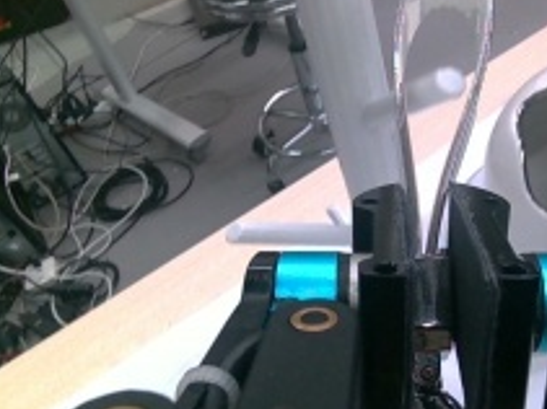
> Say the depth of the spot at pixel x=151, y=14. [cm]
237.3 centimetres
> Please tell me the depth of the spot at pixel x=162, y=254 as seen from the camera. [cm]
139.0 centimetres
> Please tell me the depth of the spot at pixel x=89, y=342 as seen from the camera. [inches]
16.0 inches
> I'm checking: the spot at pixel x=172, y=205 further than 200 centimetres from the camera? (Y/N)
N
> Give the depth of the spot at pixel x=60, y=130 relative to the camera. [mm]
1850 millimetres
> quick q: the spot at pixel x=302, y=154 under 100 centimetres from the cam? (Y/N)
N
